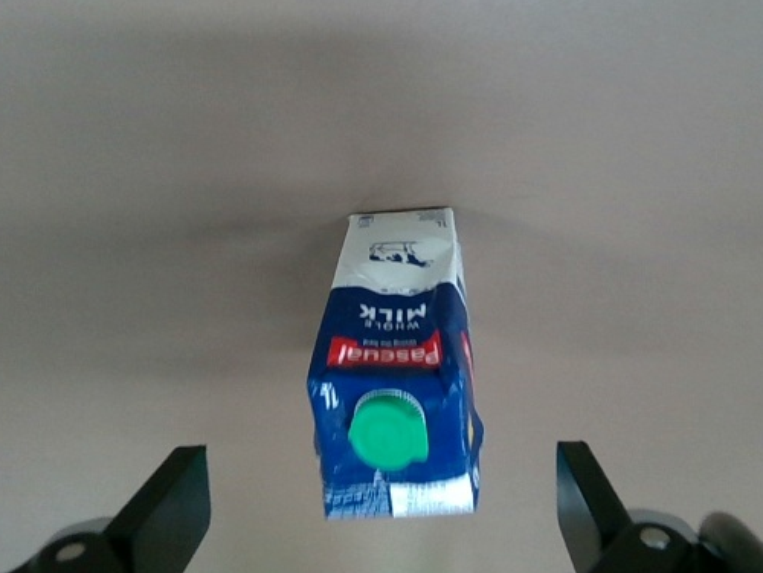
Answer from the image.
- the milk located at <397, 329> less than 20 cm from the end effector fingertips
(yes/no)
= yes
